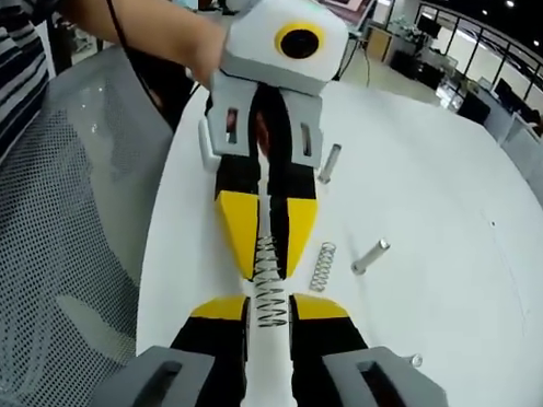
Hey, how wide's the spring at (269,298)?
0.015 meters
Work out how far the spring at (269,298) is from the camera's viewpoint.
(A) 0.120 meters
(B) 0.048 meters
(C) 0.076 meters
(D) 0.031 meters
A
